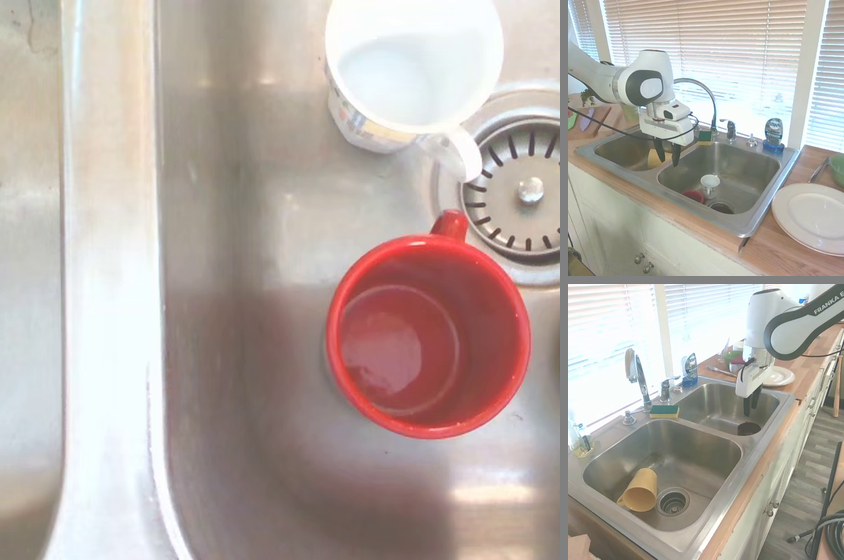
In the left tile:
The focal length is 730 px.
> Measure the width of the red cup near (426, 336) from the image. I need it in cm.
approx. 9.5 centimetres
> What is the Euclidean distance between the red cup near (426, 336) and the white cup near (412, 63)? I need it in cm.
approx. 15.6 centimetres
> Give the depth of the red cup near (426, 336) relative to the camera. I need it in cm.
approx. 43.0 centimetres
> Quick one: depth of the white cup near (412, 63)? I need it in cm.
approx. 41.1 centimetres
